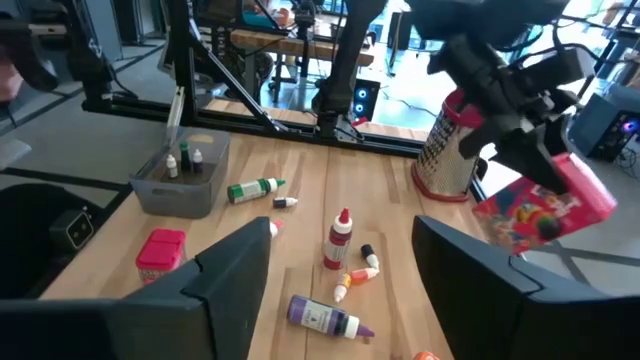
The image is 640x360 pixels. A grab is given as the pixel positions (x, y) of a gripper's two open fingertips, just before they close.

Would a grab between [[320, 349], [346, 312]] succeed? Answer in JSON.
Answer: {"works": true}

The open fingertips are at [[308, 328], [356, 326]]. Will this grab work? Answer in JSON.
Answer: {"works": false, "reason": "too_narrow"}

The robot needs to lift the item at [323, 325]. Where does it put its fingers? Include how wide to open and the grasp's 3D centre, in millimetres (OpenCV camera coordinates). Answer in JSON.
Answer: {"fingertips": [[328, 351], [336, 306]], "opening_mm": 66, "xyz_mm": [20, 206, 443]}

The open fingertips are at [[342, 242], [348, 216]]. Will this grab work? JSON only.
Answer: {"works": true}

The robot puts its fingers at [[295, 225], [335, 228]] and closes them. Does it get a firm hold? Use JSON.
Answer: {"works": false, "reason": "finger_hits_object"}

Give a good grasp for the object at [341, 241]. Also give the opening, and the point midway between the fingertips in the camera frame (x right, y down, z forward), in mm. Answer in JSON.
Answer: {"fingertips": [[322, 222], [361, 225]], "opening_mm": 61, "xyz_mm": [37, 73, 502]}

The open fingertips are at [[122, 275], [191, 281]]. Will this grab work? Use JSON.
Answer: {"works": true}

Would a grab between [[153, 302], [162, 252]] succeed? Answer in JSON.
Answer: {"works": false, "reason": "finger_hits_object"}

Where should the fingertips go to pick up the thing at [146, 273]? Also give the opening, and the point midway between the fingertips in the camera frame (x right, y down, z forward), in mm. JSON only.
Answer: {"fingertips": [[133, 263], [193, 267]], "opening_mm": 79, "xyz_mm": [-209, 120, 438]}

